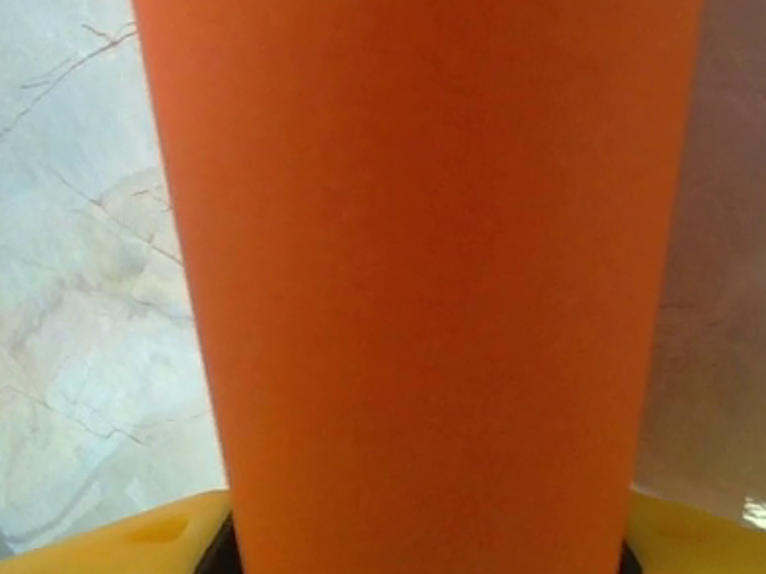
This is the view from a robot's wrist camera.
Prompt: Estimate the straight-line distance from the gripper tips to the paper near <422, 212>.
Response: About 0.056 m.

